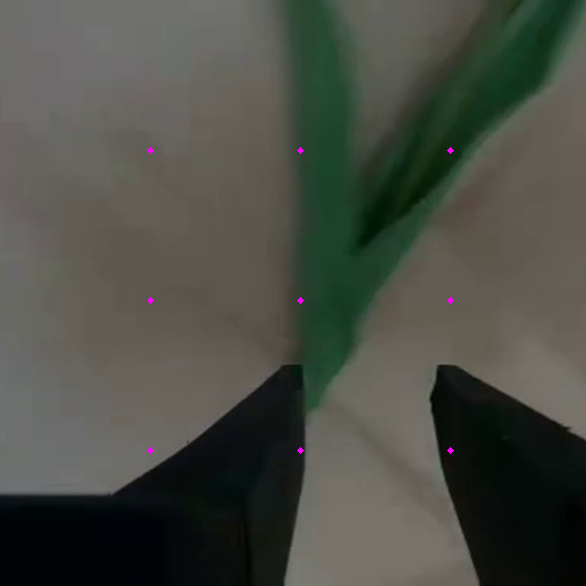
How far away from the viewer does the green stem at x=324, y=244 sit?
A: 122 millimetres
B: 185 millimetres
A
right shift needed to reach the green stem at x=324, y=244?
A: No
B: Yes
A
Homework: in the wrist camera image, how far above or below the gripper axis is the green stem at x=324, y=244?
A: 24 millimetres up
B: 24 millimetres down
A
